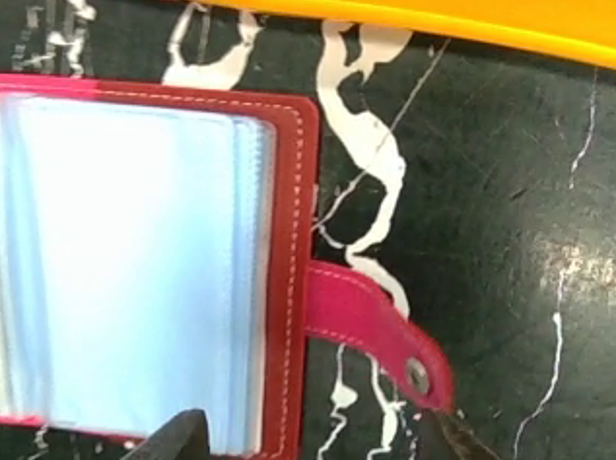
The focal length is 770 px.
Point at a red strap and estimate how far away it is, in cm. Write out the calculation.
Pixel: (350, 313)
Opposite edges: (307, 286), (452, 380)
Span in pixels = √((452 - 307)² + (380 - 286)²) = 173 px
Actual span ≈ 4.5 cm
Distance = focal length × actual span / span in pixels = 770 × 4.5 / 173 = 20.0 cm
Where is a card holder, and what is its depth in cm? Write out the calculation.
Pixel: (28, 249)
Opposite edges: (91, 431), (118, 85)
Span in pixels = √((118 - 91)² + (431 - 85)²) = 347 px
Actual span ≈ 9.9 cm
Distance = focal length × actual span / span in pixels = 770 × 9.9 / 347 = 22.0 cm
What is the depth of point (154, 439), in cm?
12.7
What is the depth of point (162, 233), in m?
0.20
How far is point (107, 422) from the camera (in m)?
0.22
